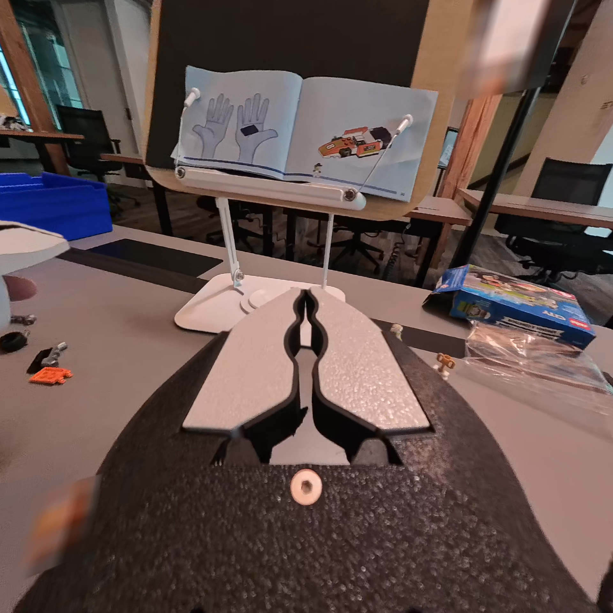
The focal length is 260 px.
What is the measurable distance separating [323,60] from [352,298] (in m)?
0.297

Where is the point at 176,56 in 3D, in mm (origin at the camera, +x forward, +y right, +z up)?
(290, -147, 282)

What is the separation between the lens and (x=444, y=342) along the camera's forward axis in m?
0.349

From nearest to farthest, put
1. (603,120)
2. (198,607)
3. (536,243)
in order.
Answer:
(198,607)
(536,243)
(603,120)

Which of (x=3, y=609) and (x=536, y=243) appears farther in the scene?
(x=536, y=243)

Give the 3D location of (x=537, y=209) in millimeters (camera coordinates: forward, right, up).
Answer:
(1281, 1149, 483)

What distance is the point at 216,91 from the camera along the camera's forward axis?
282 millimetres

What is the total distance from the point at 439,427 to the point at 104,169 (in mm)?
4417

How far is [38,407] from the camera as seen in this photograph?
0.219 metres

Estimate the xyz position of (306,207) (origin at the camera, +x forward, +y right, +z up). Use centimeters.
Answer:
(27.6, -0.1, 10.7)

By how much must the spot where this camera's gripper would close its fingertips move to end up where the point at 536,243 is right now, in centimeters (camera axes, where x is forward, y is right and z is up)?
(170.5, 165.4, 44.7)

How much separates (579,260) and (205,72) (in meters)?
2.289

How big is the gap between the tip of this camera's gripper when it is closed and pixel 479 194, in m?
2.007

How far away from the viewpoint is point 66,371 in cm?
24.7

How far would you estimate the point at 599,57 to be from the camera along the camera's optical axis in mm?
3379

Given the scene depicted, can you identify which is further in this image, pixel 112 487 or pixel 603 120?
pixel 603 120

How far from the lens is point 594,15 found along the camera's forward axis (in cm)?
368.3

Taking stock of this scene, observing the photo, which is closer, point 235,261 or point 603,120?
point 235,261

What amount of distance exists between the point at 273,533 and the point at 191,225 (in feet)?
11.399

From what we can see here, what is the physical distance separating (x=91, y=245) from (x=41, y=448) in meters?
0.469

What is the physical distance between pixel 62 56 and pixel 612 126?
7782mm

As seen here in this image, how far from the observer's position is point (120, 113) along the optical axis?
4.256 metres

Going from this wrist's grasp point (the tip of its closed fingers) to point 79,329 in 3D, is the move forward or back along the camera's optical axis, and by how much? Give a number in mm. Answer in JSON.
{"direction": "forward", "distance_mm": 162}

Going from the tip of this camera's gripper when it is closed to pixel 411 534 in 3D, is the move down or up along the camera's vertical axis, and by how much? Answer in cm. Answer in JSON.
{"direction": "down", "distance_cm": 4.7}

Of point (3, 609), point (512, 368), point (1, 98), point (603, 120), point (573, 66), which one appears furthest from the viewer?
point (573, 66)

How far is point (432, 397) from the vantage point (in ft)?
0.234

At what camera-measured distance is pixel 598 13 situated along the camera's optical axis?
3513 millimetres
